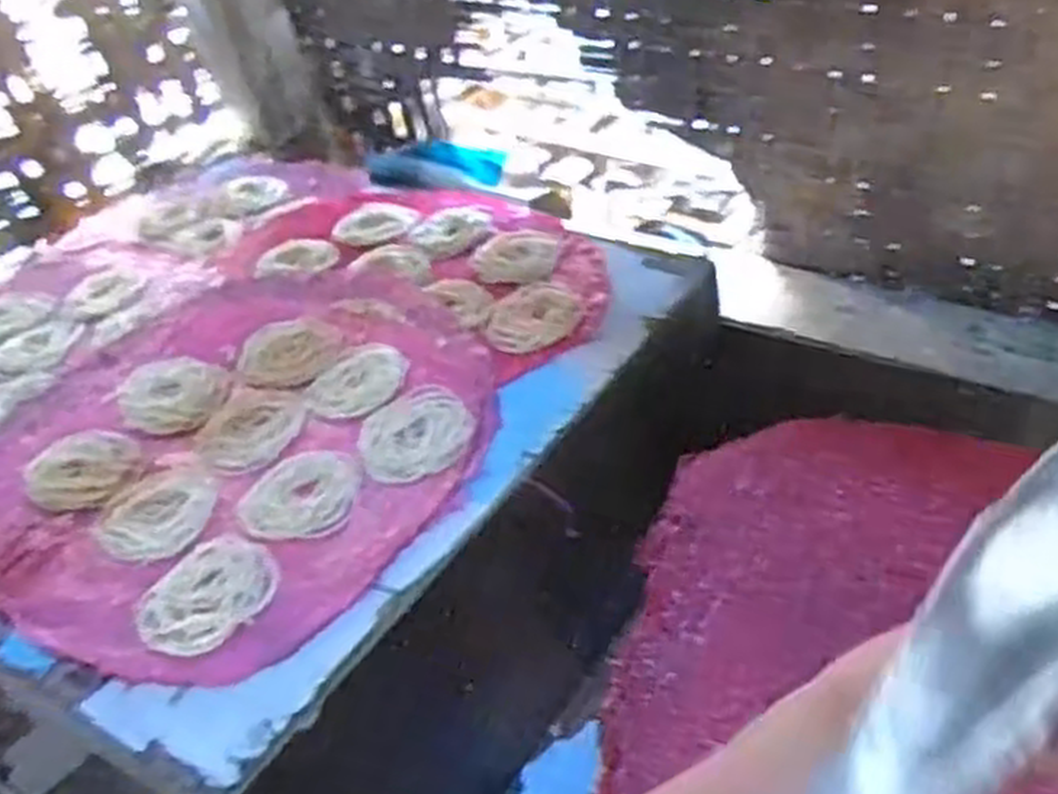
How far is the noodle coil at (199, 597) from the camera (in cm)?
57.7
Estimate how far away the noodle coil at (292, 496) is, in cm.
63.8
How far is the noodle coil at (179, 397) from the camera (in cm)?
73.6
